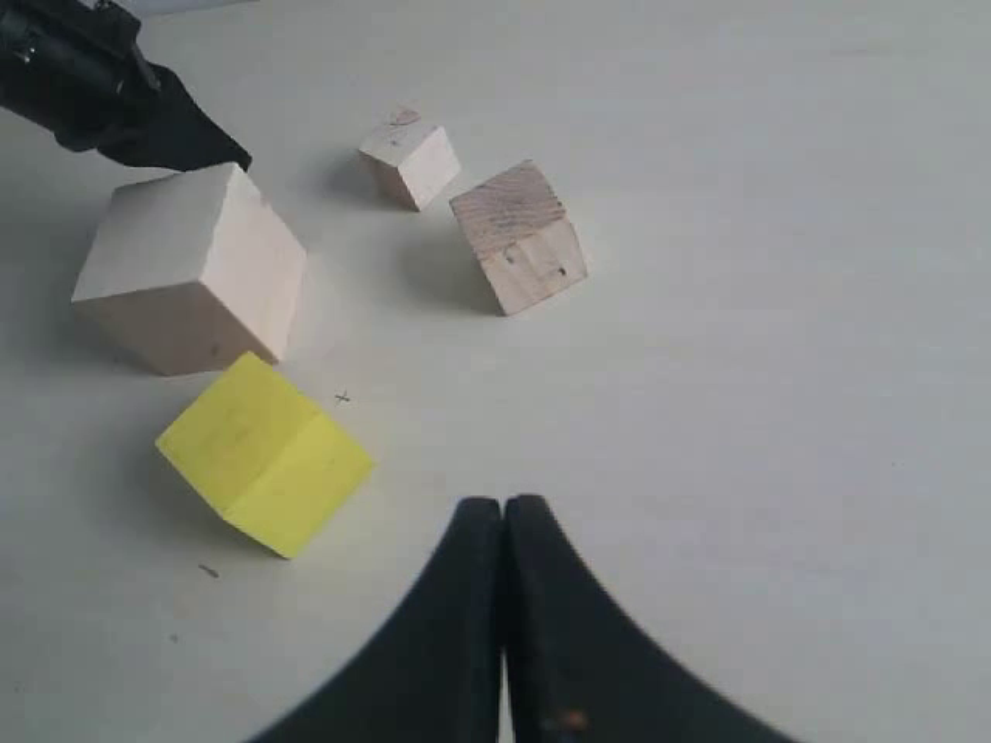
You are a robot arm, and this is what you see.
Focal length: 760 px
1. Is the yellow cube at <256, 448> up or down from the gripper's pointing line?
down
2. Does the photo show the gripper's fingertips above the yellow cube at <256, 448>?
no
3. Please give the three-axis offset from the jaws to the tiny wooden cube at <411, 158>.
45mm left, then 19mm up, then 356mm forward
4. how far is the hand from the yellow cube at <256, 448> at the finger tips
~232mm
